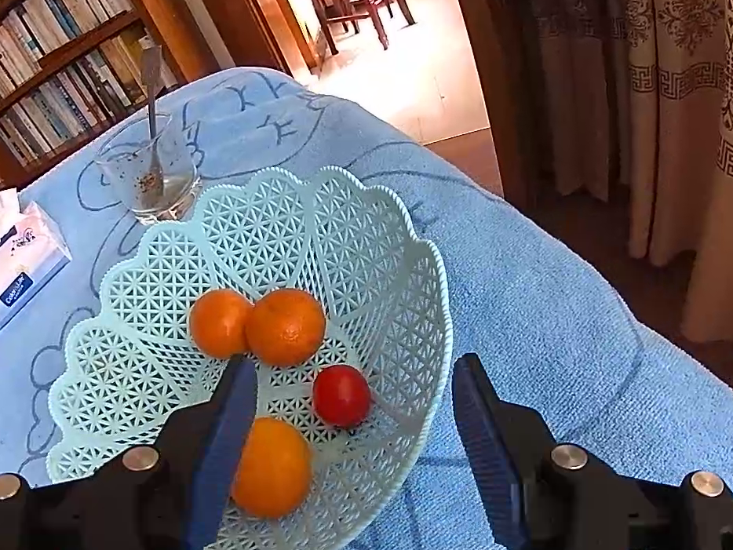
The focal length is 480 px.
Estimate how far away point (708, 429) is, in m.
0.13
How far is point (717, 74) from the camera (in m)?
0.59
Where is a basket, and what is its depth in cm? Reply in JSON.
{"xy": [326, 235], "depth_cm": 25.5}
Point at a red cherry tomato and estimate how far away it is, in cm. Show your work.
Pixel: (340, 391)
Endpoints: (341, 364), (341, 427)
Span in the image = 427 - 364 = 63 px
Real span ≈ 2.7 cm
Depth = focal length · real span / span in the image = 480 · 2.7 / 63 = 20.6 cm
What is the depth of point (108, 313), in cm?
26.1
